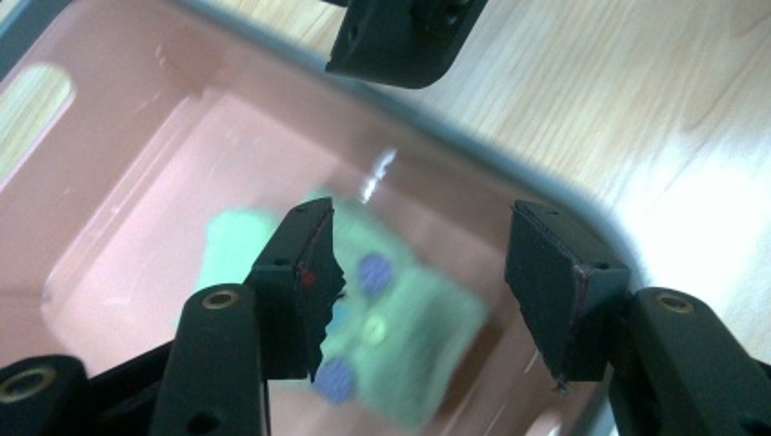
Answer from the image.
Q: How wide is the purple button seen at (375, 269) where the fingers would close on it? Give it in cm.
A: 1.5 centimeters
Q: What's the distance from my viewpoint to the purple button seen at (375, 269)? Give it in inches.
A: 6.3 inches
